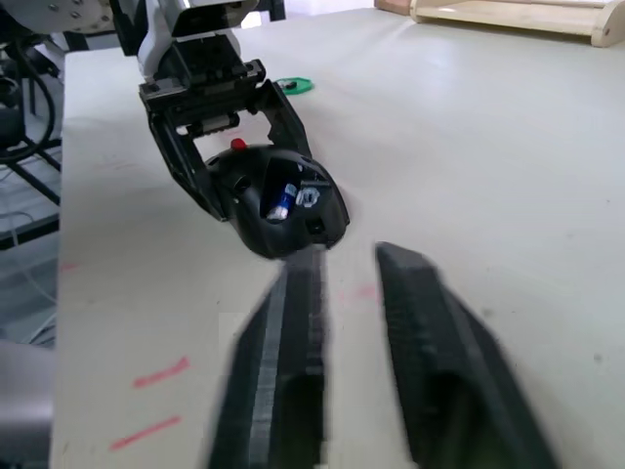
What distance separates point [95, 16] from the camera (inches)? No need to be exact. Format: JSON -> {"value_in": 11}
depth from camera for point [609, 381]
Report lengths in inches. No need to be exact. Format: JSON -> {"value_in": 5}
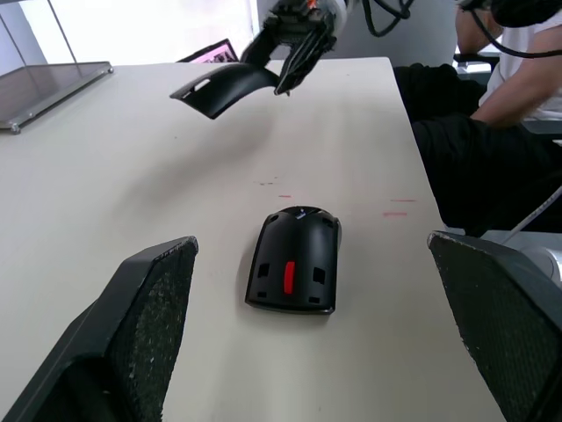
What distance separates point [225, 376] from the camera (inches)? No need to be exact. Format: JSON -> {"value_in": 8}
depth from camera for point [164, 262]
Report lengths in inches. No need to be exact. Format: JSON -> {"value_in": 3}
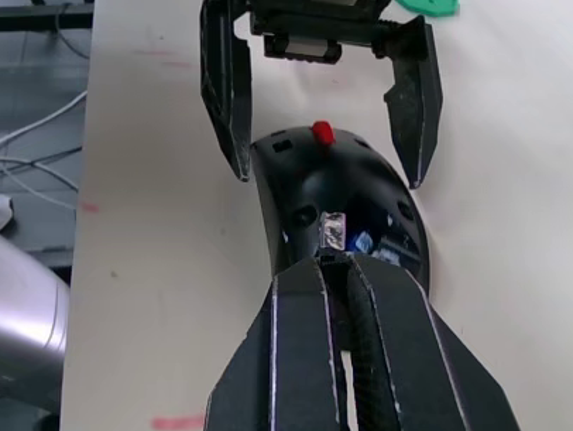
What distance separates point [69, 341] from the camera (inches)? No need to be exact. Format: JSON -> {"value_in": 7}
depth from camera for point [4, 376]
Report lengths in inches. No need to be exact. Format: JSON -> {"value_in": 16}
